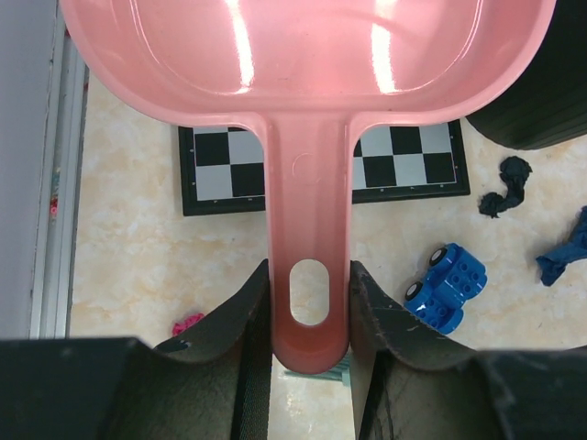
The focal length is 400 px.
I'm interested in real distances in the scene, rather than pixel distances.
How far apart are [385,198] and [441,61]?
1.008ft

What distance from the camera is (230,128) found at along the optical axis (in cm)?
42.7

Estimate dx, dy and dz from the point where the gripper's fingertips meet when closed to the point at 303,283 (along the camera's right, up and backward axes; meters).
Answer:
(0.004, -0.050, -0.281)

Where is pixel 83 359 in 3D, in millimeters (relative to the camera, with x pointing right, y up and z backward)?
(-18, -12, -34)

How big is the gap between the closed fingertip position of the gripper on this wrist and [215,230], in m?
0.297

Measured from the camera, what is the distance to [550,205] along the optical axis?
0.471 m

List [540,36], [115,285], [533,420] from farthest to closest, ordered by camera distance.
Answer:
[115,285] → [540,36] → [533,420]

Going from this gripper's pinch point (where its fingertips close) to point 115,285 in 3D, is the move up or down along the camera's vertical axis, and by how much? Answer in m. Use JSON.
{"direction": "down", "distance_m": 0.048}

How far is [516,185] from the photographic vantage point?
460mm

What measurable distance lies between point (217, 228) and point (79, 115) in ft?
0.646

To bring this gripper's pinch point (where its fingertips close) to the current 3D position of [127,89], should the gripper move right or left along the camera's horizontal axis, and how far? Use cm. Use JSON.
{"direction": "left", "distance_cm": 5.4}

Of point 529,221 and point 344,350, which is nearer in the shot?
point 344,350

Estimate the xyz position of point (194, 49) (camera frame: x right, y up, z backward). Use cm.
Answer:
(-3.2, 5.6, -13.2)

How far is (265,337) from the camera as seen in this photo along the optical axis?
97mm

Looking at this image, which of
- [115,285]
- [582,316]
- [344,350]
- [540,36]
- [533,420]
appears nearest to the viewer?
[533,420]

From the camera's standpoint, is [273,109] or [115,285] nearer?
[273,109]

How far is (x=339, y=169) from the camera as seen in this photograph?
120 mm

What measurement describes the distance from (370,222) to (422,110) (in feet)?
1.117

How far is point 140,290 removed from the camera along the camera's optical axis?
417mm

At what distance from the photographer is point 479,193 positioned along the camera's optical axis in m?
0.464

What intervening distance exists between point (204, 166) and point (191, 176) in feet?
0.058

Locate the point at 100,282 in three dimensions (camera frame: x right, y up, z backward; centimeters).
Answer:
(-19.7, -6.4, -41.4)

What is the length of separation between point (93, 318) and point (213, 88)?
0.355 metres

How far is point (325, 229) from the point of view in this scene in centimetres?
12.4

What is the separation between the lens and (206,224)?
17.00 inches

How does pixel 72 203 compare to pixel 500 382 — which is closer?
pixel 500 382

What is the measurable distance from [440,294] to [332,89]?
13.25 inches
